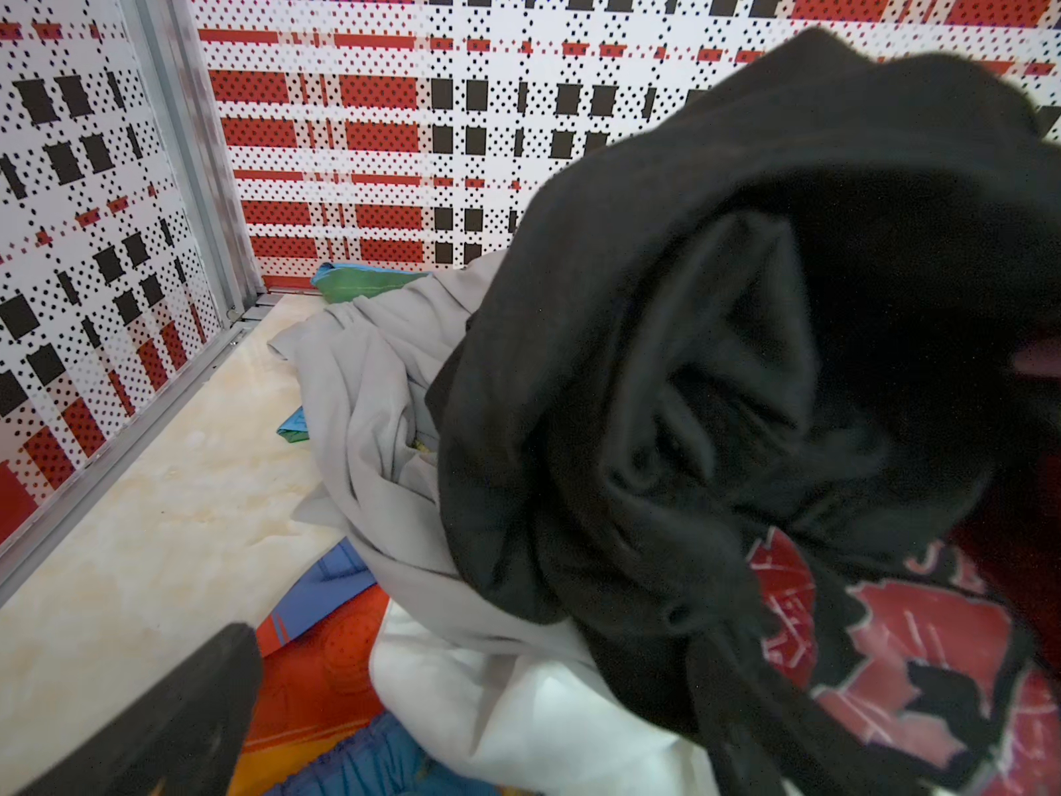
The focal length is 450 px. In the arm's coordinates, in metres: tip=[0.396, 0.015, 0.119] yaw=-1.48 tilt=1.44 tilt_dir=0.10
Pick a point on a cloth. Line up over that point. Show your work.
Cloth: at (775, 288)
Spot straight below the gripper: (469, 789)
Offset right in the image ≈ 0.048 m
Offset up in the image ≈ 0.017 m
Image right, in the arm's axes = (cos(yaw), sin(yaw)) = (cos(-1.48), sin(-1.48)) = (0.091, -0.996)
Image up, in the arm's axes = (-sin(yaw), cos(yaw)) = (0.996, 0.091)
Move = offset right × image right + offset up × image up = 0.048 × (0.091, -0.996) + 0.017 × (0.996, 0.091) = (0.021, -0.046) m
Target = tip + move = (0.396, 0.015) + (0.021, -0.046) = (0.417, -0.031) m
Distance to move = √(0.021² + (-0.046)²) = 0.051 m
Already lined up (within 0.02 m)? 0.051 ≥ 0.02, so no
